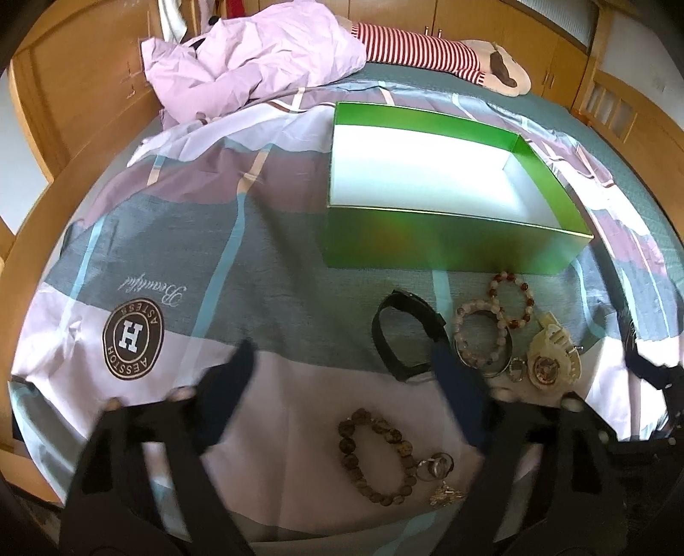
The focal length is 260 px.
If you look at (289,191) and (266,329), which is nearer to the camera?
(266,329)

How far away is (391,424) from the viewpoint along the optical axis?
0.520 feet

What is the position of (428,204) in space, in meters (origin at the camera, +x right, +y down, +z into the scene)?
(0.098, -0.077, 0.279)

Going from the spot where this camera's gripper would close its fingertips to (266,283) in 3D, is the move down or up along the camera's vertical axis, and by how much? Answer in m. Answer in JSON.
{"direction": "up", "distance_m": 0.026}

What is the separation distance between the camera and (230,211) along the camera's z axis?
26.3 cm

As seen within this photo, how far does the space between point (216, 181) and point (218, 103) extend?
0.204 meters

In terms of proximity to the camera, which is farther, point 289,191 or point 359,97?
point 359,97

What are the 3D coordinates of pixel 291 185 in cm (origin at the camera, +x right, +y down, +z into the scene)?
(-5.8, -10.0, 28.8)

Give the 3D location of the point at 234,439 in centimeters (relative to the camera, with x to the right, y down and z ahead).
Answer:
(-7.5, 11.6, 14.5)

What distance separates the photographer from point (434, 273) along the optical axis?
230mm

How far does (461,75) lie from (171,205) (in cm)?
104.4

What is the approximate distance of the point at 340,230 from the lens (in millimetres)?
188

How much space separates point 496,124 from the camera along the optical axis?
0.461 m

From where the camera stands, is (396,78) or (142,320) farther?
(396,78)

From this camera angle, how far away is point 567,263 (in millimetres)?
214

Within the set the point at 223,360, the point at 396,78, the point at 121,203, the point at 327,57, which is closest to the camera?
the point at 223,360

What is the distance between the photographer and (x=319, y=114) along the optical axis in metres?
0.389

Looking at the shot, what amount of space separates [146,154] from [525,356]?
0.547m

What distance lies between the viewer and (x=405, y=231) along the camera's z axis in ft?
0.614

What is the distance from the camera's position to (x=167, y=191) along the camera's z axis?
0.862ft

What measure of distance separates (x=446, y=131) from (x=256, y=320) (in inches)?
12.85

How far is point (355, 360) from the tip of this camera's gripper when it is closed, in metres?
0.062

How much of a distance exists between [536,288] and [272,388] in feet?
0.885

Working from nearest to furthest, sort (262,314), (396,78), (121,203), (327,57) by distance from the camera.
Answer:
(262,314) → (121,203) → (327,57) → (396,78)

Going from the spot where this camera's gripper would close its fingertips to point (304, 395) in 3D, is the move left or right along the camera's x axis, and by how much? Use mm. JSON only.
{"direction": "left", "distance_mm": 26}

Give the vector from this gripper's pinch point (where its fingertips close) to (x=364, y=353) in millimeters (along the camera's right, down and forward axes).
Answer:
(16, 24, 57)

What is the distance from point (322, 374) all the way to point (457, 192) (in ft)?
0.861
